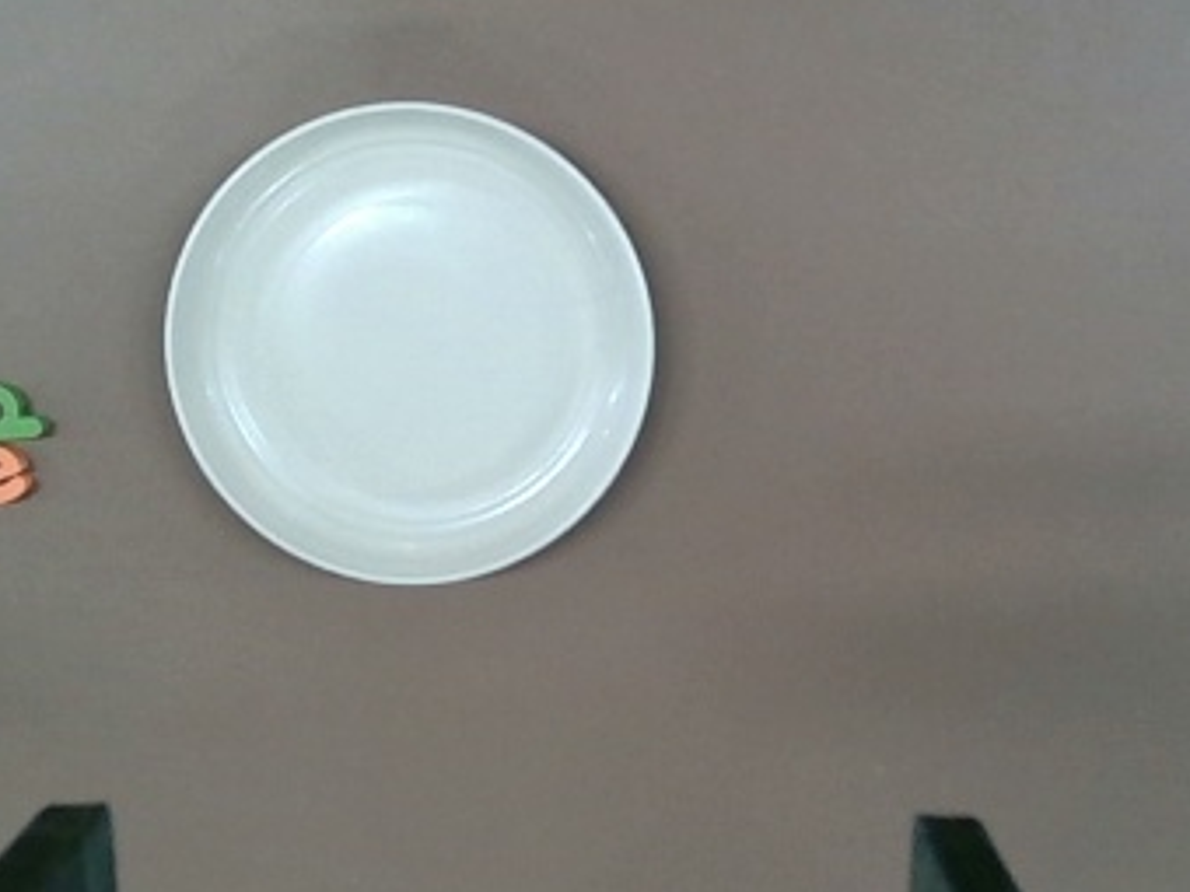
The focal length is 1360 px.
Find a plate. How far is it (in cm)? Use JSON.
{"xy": [407, 330], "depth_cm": 57.3}
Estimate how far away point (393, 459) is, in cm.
58.0
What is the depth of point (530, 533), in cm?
57.6
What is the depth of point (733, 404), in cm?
58.7
